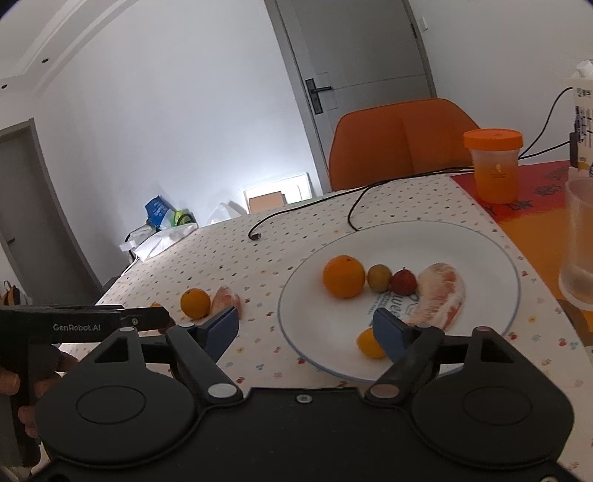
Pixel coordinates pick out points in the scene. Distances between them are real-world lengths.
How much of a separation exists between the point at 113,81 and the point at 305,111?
5.167ft

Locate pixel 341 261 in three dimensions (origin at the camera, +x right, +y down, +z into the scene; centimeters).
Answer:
(3.5, 1.5, 26.1)

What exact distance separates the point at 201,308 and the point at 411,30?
186.7cm

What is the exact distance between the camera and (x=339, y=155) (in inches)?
27.89

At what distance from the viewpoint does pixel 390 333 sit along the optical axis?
0.10 m

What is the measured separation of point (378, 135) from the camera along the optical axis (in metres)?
0.71

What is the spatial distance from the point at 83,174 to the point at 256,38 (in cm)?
190.2

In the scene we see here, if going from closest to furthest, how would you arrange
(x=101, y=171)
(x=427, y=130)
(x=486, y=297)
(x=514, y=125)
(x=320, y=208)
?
(x=486, y=297)
(x=320, y=208)
(x=427, y=130)
(x=514, y=125)
(x=101, y=171)

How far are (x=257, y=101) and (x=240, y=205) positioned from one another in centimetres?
73.3

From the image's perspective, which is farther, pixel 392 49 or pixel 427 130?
pixel 392 49

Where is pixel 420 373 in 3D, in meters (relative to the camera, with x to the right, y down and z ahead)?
(0.031, 0.034, 0.063)

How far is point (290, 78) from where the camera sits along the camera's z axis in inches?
58.16

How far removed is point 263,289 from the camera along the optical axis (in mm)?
335

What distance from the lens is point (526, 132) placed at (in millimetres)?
686

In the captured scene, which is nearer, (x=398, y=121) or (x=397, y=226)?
(x=397, y=226)

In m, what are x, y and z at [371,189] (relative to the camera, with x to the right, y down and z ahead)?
(0.136, -0.114, 0.547)

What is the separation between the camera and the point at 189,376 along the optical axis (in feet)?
0.20

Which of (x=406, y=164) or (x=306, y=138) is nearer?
(x=406, y=164)

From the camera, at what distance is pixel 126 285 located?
0.47m

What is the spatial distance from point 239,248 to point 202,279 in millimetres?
92

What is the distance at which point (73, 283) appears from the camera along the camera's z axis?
1.98m

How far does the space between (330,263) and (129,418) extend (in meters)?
0.23

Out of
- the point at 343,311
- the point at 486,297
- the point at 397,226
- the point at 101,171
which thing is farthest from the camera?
the point at 101,171
